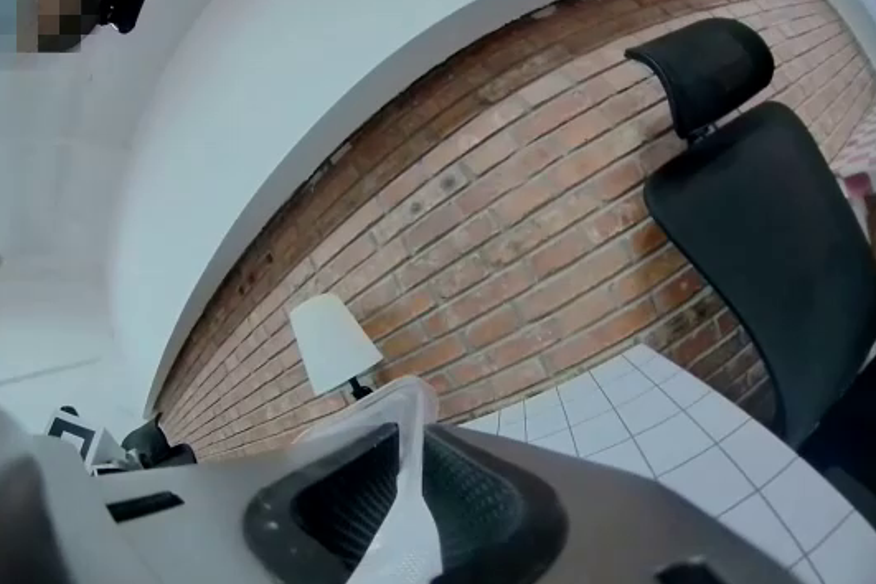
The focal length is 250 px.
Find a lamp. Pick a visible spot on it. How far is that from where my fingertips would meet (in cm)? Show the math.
Where the fingertips would meet: at (391, 423), depth ≈ 10.7 cm
Lamp: at (334, 345), depth ≈ 45.8 cm
Ahead = object depth - fingertip depth = 45.8 - 10.7 = 35.1 cm
Right of the fingertips ≈ -13.0 cm
Down from the fingertips ≈ 2.2 cm
Straight-line distance = sqrt(ahead^2 + right^2 + down^2) = sqrt(35.1^2 + (-13.0)^2 + 2.2^2) = 37.5 cm
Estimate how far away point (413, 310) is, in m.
0.545
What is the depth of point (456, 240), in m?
0.492
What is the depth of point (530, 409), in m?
0.406
